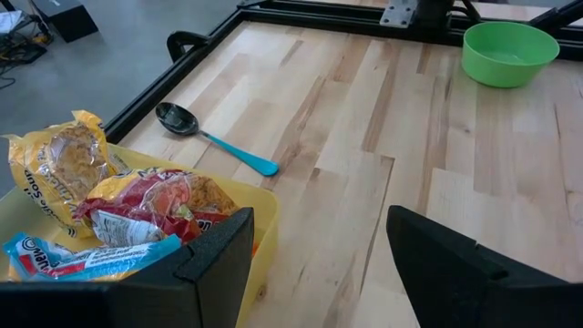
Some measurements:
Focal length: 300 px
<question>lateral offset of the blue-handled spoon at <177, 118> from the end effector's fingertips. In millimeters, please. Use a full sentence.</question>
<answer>Compared with the fingertips, the blue-handled spoon at <177, 118> sits off to the side by 171 mm left.</answer>
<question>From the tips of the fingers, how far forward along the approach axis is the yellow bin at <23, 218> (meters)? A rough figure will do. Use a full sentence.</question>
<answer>Depth-wise, along the approach, the yellow bin at <23, 218> lies in front of the fingers by 0.16 m.</answer>
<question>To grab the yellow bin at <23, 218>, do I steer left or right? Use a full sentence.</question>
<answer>Relative to the end effector, the yellow bin at <23, 218> falls on the left.</answer>
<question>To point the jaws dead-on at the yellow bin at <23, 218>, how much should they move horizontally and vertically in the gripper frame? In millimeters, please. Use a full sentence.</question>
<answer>To center the yellow bin at <23, 218> on the tool axis, the gripper moves 278 mm left and 91 mm down.</answer>
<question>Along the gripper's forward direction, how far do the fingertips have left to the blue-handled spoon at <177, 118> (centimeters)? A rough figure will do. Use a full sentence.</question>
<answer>Depth-wise, along the approach, the blue-handled spoon at <177, 118> lies in front of the fingers by 30 cm.</answer>
